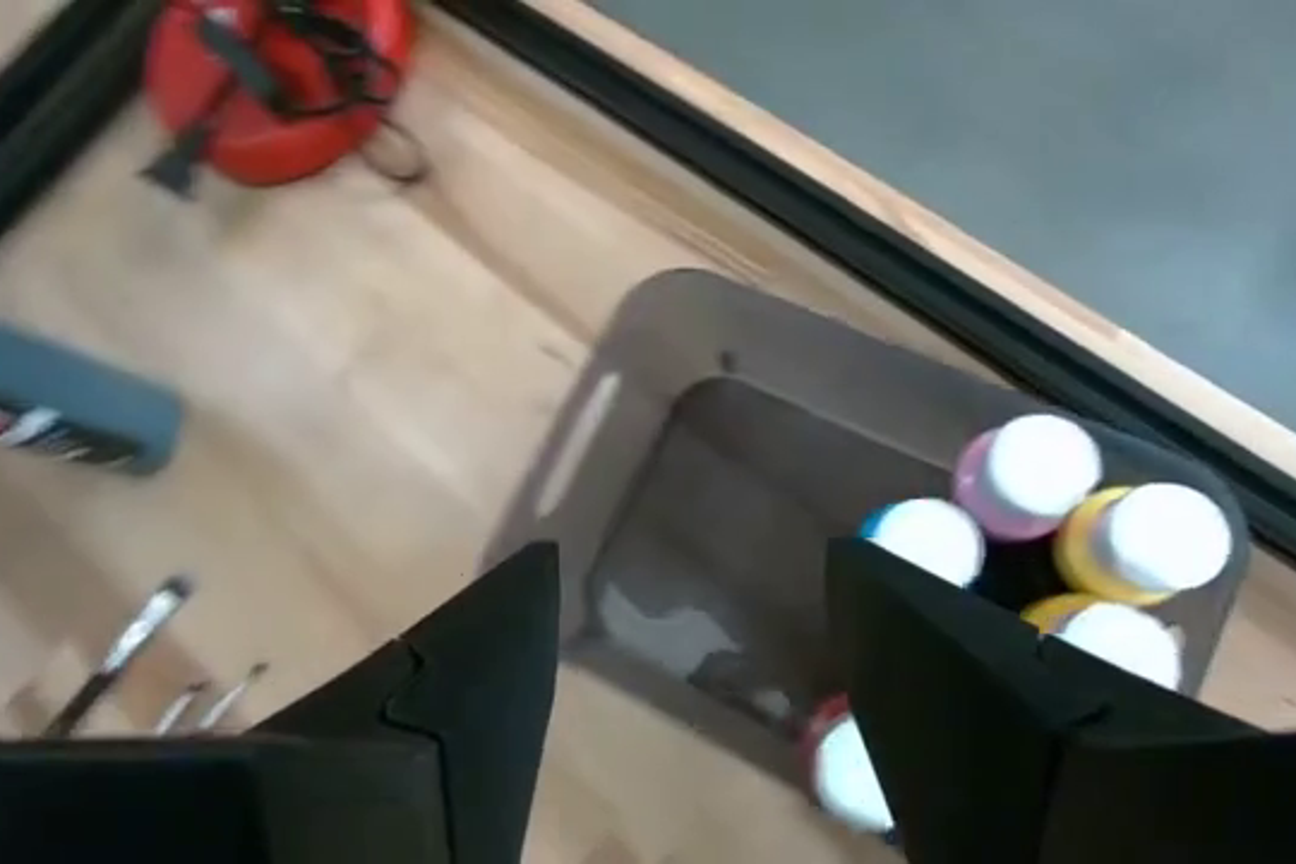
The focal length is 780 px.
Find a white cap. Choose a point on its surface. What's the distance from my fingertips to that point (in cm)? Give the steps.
Where the fingertips would meet: at (708, 565), depth ≈ 10.9 cm
White cap: at (1170, 541), depth ≈ 19.3 cm
Ahead = object depth − fingertip depth = 19.3 − 10.9 = 8.4 cm
Right of the fingertips ≈ 12.4 cm
Down from the fingertips ≈ 0.9 cm
Straight-line distance = √(ahead² + right² + down²) = √(8.4² + 12.4² + 0.9²) = 15.0 cm
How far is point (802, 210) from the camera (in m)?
0.340
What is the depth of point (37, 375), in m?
0.314
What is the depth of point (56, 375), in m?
0.323
